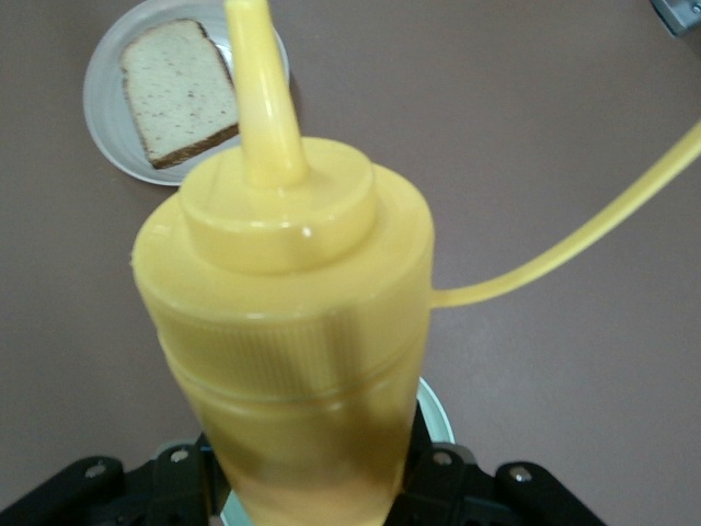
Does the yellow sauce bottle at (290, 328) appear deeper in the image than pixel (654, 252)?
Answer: No.
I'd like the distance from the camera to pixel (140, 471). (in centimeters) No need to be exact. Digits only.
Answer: 11
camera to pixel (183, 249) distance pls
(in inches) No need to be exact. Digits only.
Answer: 3
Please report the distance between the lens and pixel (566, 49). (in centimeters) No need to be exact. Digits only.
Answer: 40
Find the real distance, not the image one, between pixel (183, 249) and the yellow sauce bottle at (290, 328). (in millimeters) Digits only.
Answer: 26
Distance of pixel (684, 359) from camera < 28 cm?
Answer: No.
